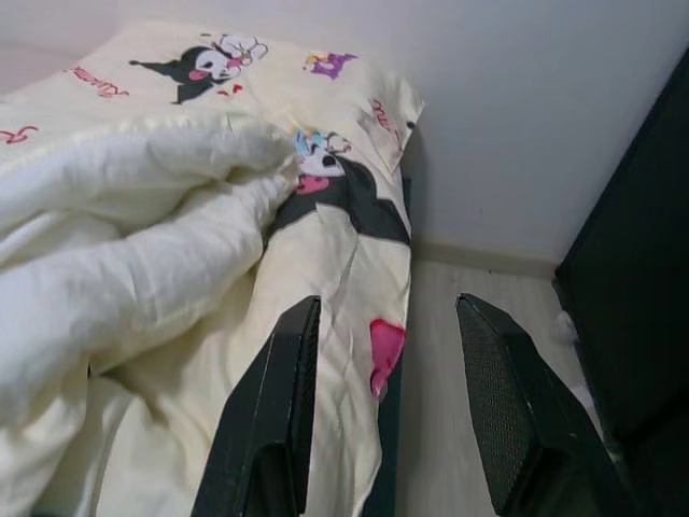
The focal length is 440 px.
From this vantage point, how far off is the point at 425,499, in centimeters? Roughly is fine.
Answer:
approx. 75 cm
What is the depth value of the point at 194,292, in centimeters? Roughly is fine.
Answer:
approx. 29 cm
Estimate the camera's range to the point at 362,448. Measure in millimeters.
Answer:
approx. 290 mm
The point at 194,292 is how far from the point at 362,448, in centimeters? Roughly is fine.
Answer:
approx. 15 cm
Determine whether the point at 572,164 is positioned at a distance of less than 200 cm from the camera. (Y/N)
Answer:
Y
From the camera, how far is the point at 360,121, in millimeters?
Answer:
approx. 612 mm
